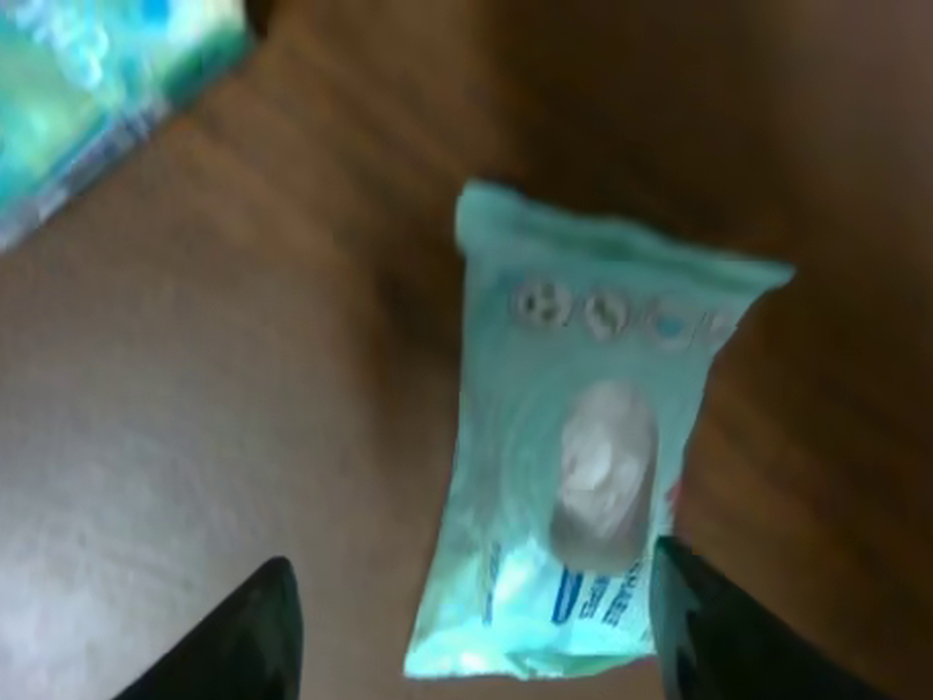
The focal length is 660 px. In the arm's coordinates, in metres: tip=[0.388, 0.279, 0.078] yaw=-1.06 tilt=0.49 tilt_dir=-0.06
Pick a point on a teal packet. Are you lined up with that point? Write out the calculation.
Teal packet: pixel (607, 307)
Going straight down, the gripper lands at: (371, 489)
Error right in the image ≈ 0.051 m
Error up in the image ≈ 0.047 m
Image right, in the arm's axes = (cos(yaw), sin(yaw)) = (cos(-1.06), sin(-1.06)) = (0.489, -0.872)
Image up, in the arm's axes = (-sin(yaw), cos(yaw)) = (0.872, 0.489)
Move = error right × image right + error up × image up = 0.051 × (0.489, -0.872) + 0.047 × (0.872, 0.489) = (0.066, -0.021) m
Target = tip + move = (0.388, 0.279) + (0.066, -0.021) = (0.454, 0.258) m
Distance to move = √(0.066² + (-0.021)²) = 0.069 m
Lined up (within 0.02 m)? 0.069 ≥ 0.02, so no
